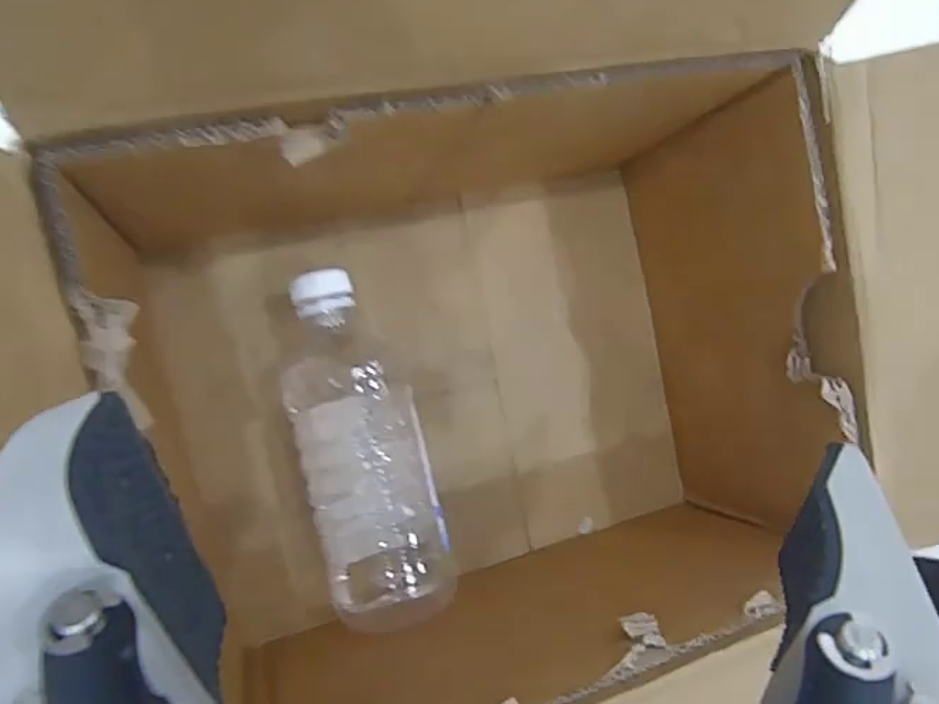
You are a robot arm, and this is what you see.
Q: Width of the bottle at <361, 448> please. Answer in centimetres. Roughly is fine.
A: 6 centimetres
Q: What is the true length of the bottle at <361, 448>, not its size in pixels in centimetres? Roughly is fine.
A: 18 centimetres
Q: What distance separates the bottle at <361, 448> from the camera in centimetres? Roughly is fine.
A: 33 centimetres
